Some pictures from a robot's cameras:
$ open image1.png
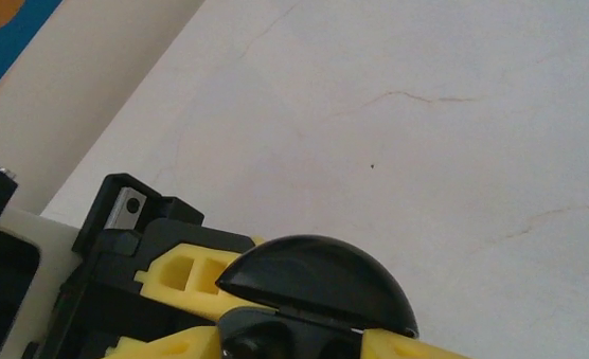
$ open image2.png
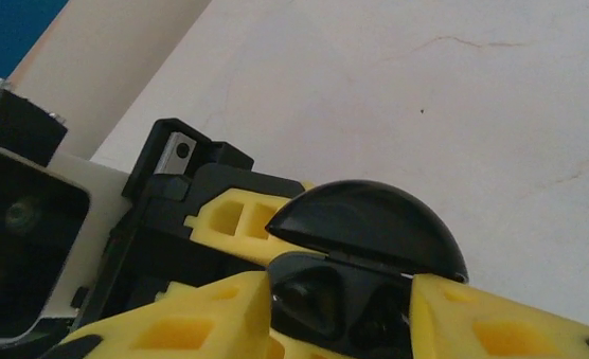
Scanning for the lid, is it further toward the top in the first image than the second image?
no

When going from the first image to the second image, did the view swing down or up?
down

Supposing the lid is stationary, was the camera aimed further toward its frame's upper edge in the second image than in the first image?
no

